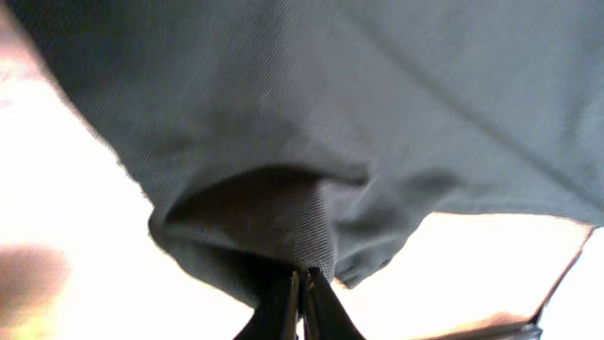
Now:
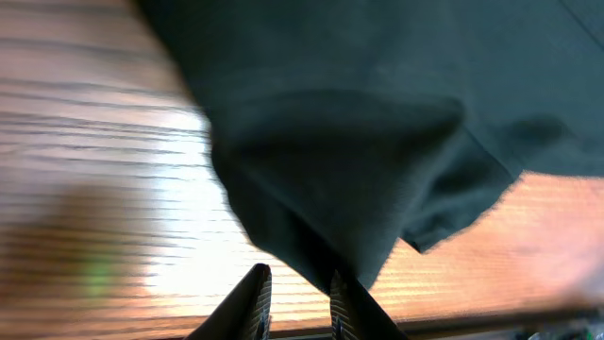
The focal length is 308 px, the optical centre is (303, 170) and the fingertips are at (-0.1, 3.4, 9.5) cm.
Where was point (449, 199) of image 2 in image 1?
[365, 243]
